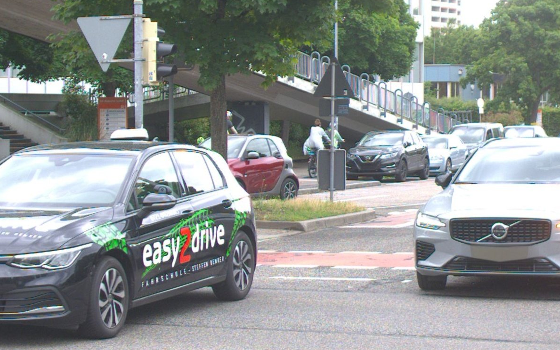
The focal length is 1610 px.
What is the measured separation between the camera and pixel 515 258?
14.4 m

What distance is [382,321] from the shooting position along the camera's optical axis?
13221 millimetres

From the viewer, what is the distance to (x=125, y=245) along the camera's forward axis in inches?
473

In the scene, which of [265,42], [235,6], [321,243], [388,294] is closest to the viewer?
[388,294]

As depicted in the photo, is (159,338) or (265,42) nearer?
(159,338)

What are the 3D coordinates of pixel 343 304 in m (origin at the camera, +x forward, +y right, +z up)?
(14.33, 0.56, -1.14)

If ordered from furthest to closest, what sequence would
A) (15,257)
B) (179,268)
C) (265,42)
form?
(265,42), (179,268), (15,257)

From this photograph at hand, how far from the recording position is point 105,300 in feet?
38.6

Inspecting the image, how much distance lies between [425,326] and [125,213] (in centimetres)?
257

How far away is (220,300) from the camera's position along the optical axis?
14.6m

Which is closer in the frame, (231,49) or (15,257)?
(15,257)

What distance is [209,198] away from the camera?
13.9m

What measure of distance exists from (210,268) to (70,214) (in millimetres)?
1637

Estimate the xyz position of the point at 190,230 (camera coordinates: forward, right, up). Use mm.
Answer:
(12914, -719, -439)

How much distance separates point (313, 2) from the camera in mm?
25164

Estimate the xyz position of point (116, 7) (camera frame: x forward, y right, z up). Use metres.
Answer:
(25.84, -2.62, 2.66)

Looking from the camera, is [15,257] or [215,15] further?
[215,15]

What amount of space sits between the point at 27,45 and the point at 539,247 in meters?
36.1

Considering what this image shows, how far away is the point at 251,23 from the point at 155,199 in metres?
13.1

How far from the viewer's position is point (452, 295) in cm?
1528

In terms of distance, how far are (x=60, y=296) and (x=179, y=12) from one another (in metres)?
14.2

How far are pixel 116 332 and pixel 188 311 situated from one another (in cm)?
191

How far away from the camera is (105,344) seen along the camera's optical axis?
11.9 m
